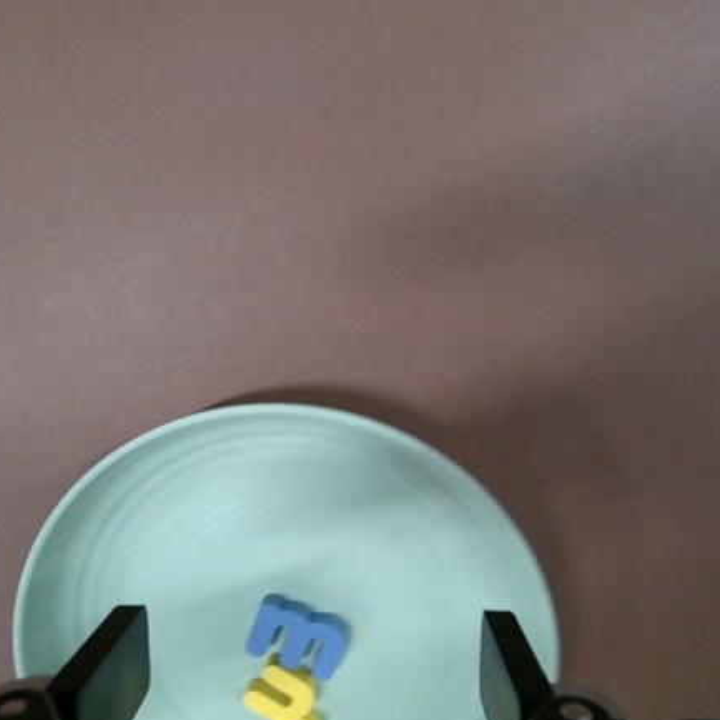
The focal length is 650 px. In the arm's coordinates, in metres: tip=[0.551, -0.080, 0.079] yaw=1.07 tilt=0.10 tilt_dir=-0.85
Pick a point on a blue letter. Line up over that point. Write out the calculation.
Blue letter: at (298, 636)
Where the gripper would land: (336, 528)
Error right in the image ≈ -0.016 m
Error up in the image ≈ -0.042 m
Image right, in the arm's axes = (cos(yaw), sin(yaw)) = (cos(1.07), sin(1.07)) = (0.480, 0.877)
Image up, in the arm's axes = (-sin(yaw), cos(yaw)) = (-0.877, 0.480)
Move = error right * image right + error up * image up = -0.016 * (0.480, 0.877) + (-0.042) * (-0.877, 0.480) = (0.029, -0.034) m
Target = tip + move = (0.551, -0.080) + (0.029, -0.034) = (0.580, -0.114) m
Length of the move = sqrt(0.029^2 + (-0.034)^2) = 0.045 m
Lined up already (within 0.02 m)? 0.045 >= 0.02, so no
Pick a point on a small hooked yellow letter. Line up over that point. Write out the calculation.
Small hooked yellow letter: at (285, 702)
Where the gripper would land: (336, 528)
Error right in the image ≈ -0.022 m
Error up in the image ≈ -0.072 m
Image right, in the arm's axes = (cos(yaw), sin(yaw)) = (cos(1.07), sin(1.07)) = (0.480, 0.877)
Image up, in the arm's axes = (-sin(yaw), cos(yaw)) = (-0.877, 0.480)
Move = error right * image right + error up * image up = -0.022 * (0.480, 0.877) + (-0.072) * (-0.877, 0.480) = (0.053, -0.054) m
Target = tip + move = (0.551, -0.080) + (0.053, -0.054) = (0.604, -0.134) m
Length of the move = sqrt(0.053^2 + (-0.054)^2) = 0.076 m
Lined up already (within 0.02 m)? 0.076 >= 0.02, so no
